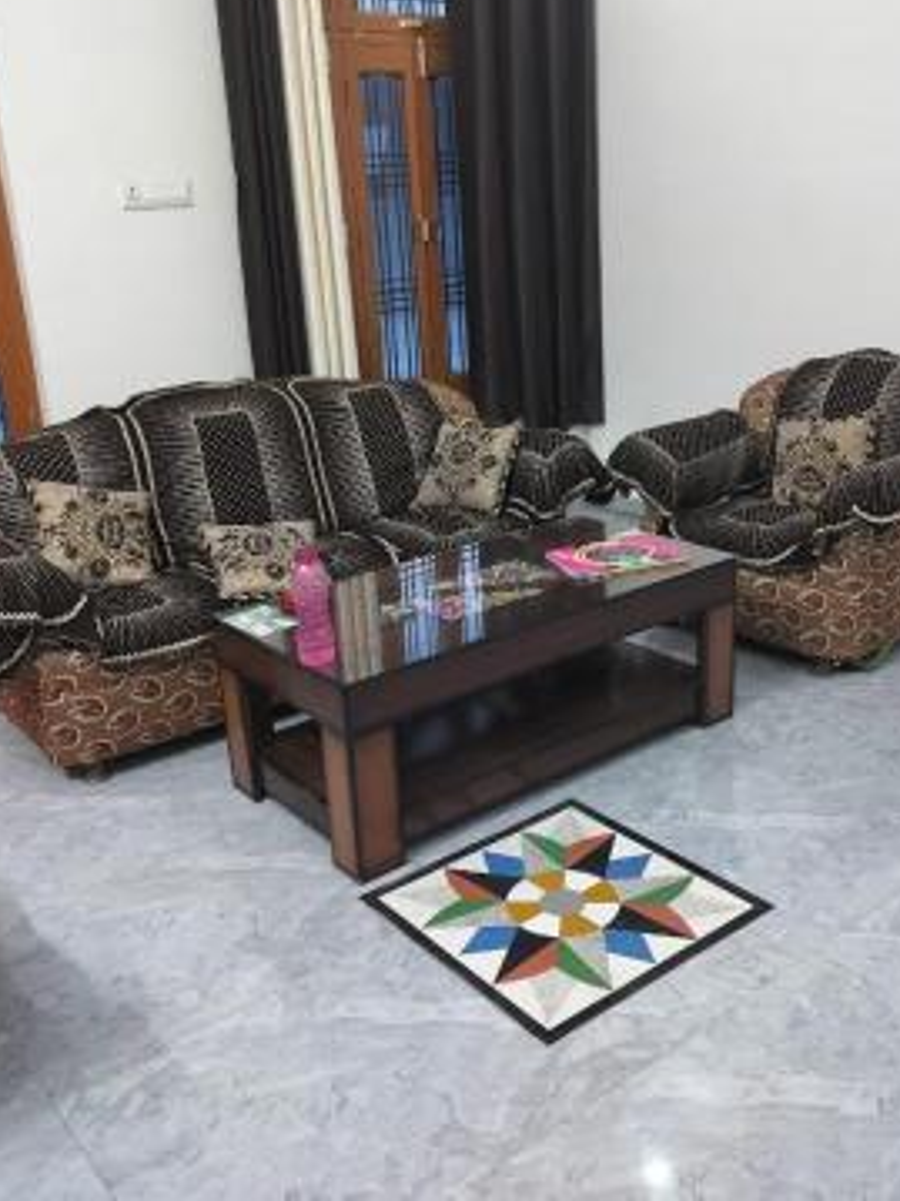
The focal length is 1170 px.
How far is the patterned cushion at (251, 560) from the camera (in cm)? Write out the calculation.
Opposite edges: (202, 540), (315, 540)
Physical size ≈ 33.0 cm
Size in pixels = 315 - 202 = 113 px
Distance = focal length × physical size / size in pixels = 1170 × 33.0 / 113 = 341.7 cm
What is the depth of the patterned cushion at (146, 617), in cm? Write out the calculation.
Opposite edges: (91, 634), (217, 600)
Physical size ≈ 35.0 cm
Size in pixels = √((217 - 91)² + (634 - 600)²) = 131 px
Distance = focal length × physical size / size in pixels = 1170 × 35.0 / 131 = 312.6 cm
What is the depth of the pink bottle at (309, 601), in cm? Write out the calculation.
Opposite edges: (308, 545), (316, 671)
Physical size ≈ 28.5 cm
Size in pixels = √((316 - 308)² + (671 - 545)²) = 126 px
Distance = focal length × physical size / size in pixels = 1170 × 28.5 / 126 = 264.6 cm
